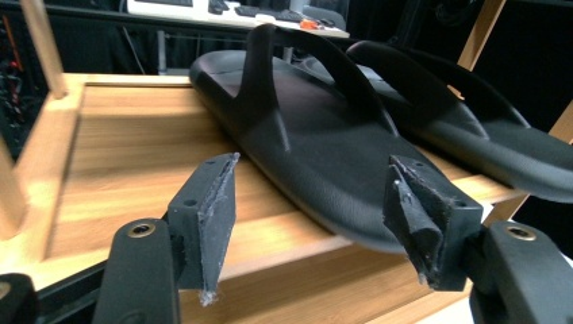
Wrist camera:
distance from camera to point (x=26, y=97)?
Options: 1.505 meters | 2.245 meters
1.505 meters

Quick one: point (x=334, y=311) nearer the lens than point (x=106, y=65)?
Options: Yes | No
Yes

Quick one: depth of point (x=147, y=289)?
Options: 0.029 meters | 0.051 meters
0.051 meters

